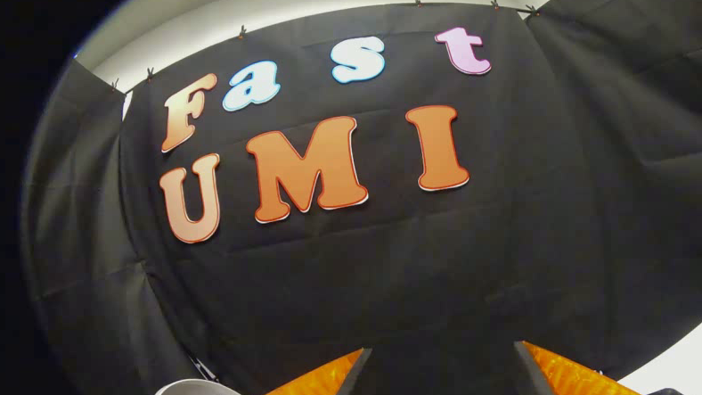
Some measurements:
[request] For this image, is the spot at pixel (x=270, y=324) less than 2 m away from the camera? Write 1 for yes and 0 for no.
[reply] 1
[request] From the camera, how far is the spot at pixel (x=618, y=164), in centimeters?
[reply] Close to 73.2 cm.
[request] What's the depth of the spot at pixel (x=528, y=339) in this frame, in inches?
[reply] Approximately 31.2 in.
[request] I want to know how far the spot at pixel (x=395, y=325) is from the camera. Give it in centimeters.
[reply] Its depth is about 87.6 cm.
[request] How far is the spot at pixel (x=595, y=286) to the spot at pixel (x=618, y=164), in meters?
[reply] About 0.562 m, straight-line.
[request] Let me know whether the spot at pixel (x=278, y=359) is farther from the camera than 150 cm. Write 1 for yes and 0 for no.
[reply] 0
